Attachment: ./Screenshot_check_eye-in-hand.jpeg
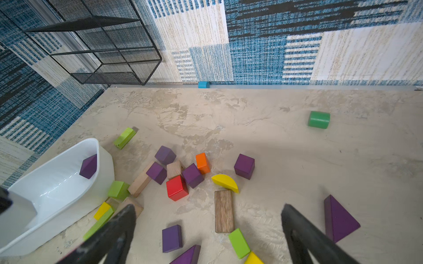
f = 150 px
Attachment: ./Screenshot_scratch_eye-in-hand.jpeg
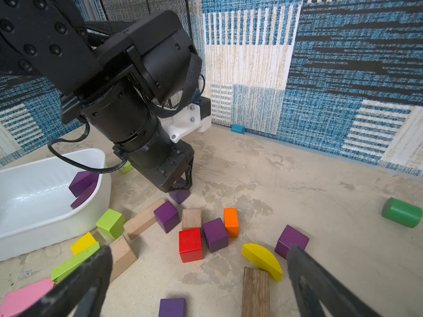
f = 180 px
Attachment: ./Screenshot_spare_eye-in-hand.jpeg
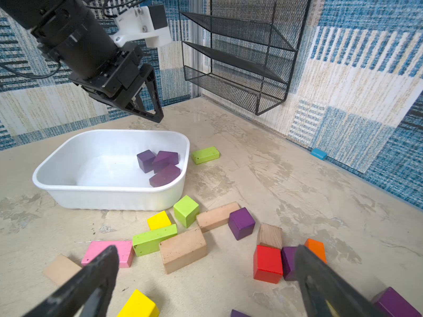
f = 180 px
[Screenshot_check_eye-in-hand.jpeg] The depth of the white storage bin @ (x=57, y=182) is 397 millimeters.
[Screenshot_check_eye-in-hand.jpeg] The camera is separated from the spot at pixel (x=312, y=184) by 251 millimeters.
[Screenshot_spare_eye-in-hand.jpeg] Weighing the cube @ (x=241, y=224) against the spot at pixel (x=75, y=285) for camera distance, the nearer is the spot at pixel (x=75, y=285).
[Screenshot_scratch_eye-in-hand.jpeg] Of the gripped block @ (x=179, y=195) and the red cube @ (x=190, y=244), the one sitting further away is the gripped block.
